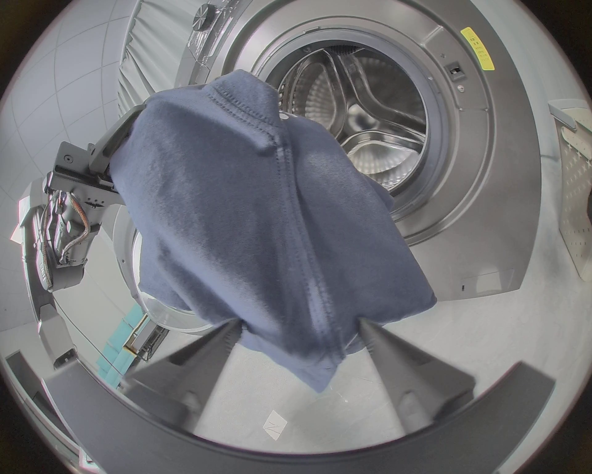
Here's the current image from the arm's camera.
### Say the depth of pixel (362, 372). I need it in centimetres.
It's about 31.9 centimetres away.

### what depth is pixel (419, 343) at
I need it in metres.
Roughly 0.284 metres.

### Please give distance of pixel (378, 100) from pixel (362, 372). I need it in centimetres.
Estimated: 71.8 centimetres.

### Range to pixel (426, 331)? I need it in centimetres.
It's 29.2 centimetres away.

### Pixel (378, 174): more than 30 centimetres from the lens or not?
Yes.

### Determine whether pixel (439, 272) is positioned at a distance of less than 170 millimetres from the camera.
No.

